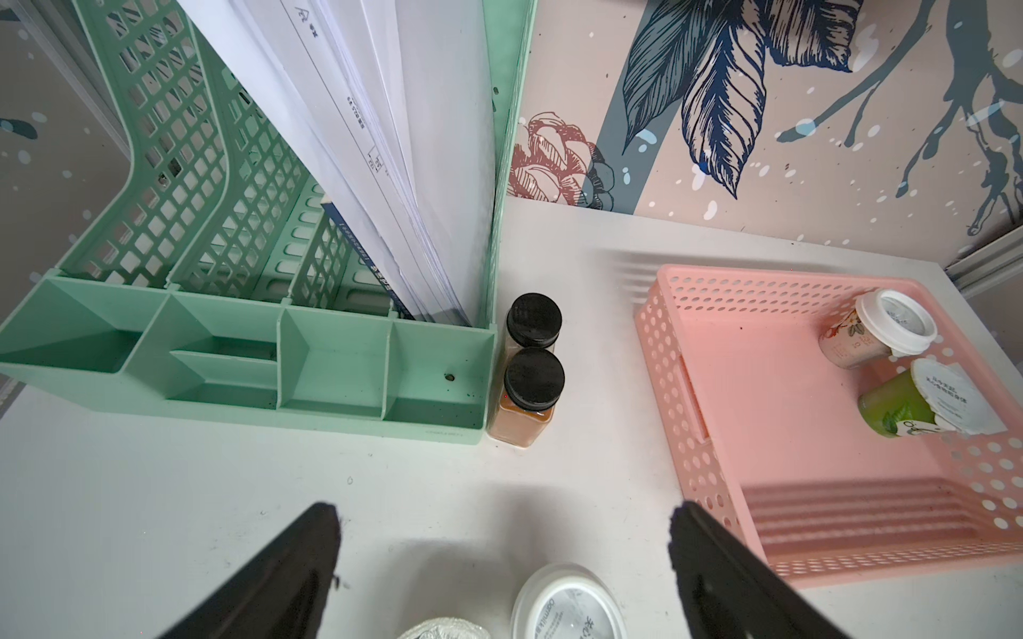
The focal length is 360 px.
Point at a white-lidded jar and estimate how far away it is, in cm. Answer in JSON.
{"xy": [890, 327], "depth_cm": 36.7}
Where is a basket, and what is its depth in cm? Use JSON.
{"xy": [847, 504], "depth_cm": 35.0}
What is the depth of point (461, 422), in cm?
33.4
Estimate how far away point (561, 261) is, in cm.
45.8
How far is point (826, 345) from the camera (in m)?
0.433
